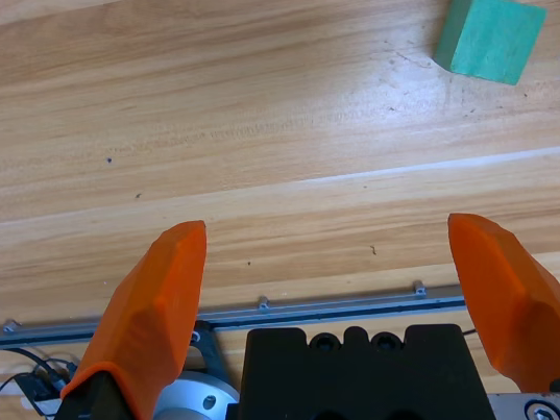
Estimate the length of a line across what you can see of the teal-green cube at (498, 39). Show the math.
Physical span ≈ 5.1 cm
Edges: (444, 28), (532, 47)
Apparent span = √((532 − 444)² + (47 − 28)²) = 90 px
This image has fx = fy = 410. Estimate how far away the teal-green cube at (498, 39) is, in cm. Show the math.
Depth = focal length × physical span / apparent span = 410 × 5.1 / 90 = 23.2 cm
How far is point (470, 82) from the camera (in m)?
0.27
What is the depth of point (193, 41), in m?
0.27
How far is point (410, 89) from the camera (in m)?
0.27
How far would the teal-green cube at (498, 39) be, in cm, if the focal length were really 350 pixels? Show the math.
Depth = focal length × physical span / apparent span = 350 × 5.1 / 90 = 19.8 cm
